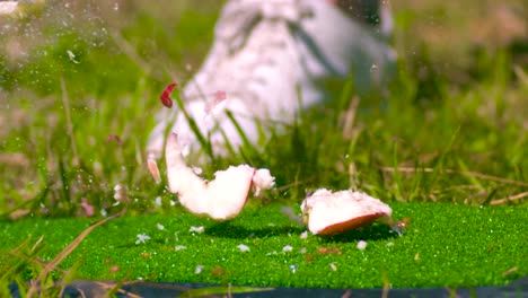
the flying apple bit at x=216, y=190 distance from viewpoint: 773 mm
